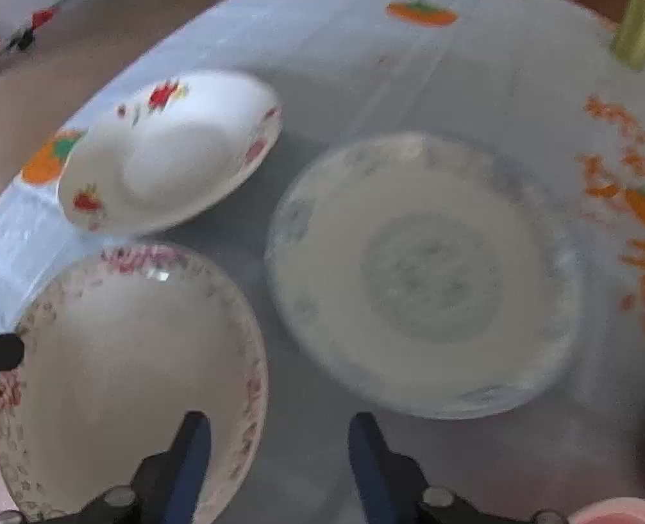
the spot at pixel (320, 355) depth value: 16 cm
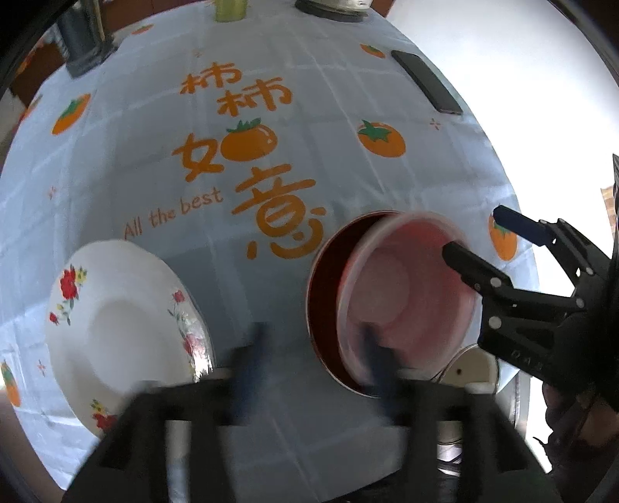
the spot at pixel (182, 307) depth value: 14 cm
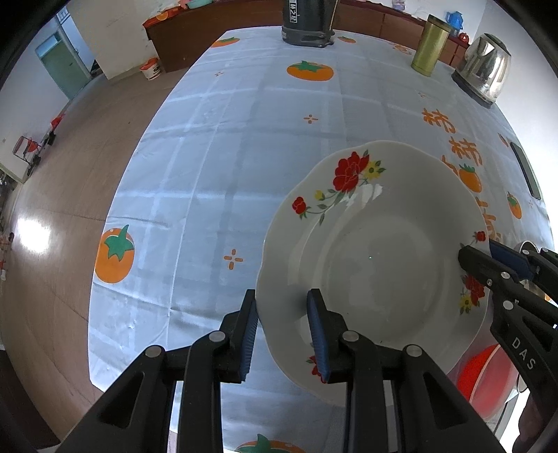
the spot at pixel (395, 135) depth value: 26 cm
